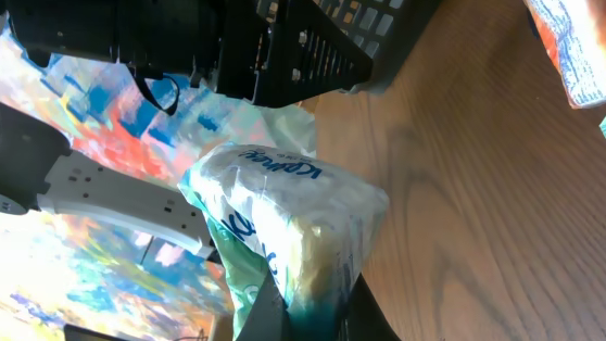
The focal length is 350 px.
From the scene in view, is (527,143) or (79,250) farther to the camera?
(79,250)

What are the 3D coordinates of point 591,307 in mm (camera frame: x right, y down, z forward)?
(140, 67, 170)

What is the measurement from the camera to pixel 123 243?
1.382 metres

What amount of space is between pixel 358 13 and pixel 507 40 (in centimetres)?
19.2

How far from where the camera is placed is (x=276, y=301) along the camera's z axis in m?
0.075

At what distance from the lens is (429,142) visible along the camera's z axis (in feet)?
1.164

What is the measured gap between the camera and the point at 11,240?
135.3 cm

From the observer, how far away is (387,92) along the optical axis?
19.76 inches

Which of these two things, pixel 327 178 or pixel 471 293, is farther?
pixel 471 293

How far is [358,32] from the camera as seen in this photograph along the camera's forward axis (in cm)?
44.0

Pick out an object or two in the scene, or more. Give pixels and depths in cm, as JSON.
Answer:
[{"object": "green-white packet", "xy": [283, 216], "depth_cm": 8.0}]

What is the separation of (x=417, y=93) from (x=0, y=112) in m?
0.466

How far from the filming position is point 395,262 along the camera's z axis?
0.349 meters

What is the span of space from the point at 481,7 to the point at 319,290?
0.362 m

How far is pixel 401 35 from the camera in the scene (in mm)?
447

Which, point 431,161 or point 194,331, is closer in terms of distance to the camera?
point 431,161

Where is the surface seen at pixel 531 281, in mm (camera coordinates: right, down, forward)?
(133, 65, 204)

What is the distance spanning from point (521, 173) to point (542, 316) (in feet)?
0.295
